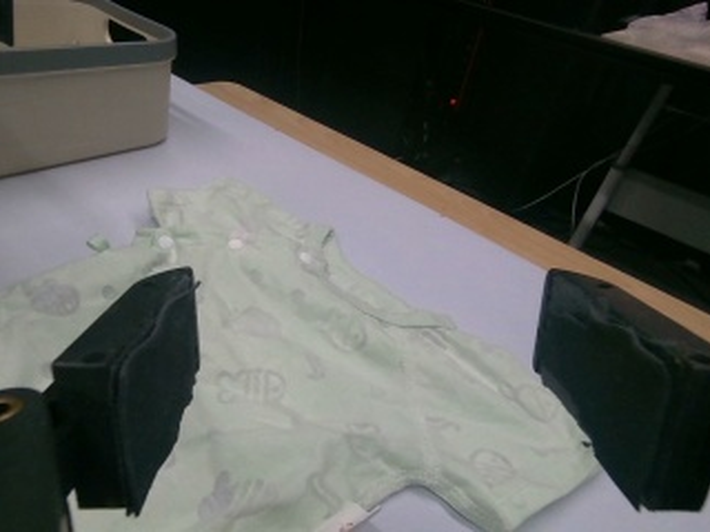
[request] depth of the pale green shirt at pixel (300,366)
Report lengths in inches.
[reply] The pale green shirt at pixel (300,366) sits about 9.7 inches away.
[request] Can you tell me which is farther away, pixel (98,442) or pixel (318,440)?
[reply] Pixel (318,440), it's more distant.
[request] how far away is pixel (127,65) from the pale green shirt at pixel (300,366)
Report lengths in inches.
[reply] Just about 10.3 inches.
[request] For this image, determine the depth of pixel (127,65). Report lengths in inches.
[reply] It's 13.5 inches away.
[request] Is pixel (205,386) nearer the camera than pixel (43,229), or is it the reverse?
[reply] The nearer one is pixel (205,386).
